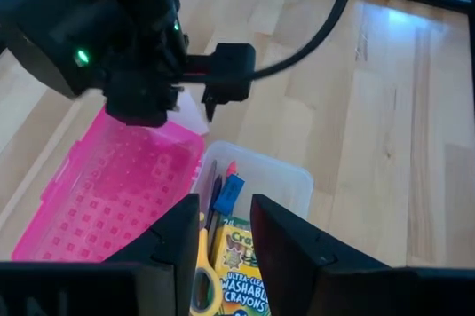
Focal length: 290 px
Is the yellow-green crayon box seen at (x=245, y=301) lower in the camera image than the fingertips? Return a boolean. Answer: True.
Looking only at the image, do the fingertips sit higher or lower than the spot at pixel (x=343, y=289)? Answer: In the image, the fingertips appear higher than the spot at pixel (x=343, y=289).
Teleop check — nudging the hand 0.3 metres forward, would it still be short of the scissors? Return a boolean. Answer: false
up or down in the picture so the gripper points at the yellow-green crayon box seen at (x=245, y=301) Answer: Down from the camera's view.
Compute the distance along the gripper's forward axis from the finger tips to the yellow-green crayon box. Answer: Still 0.115 metres.
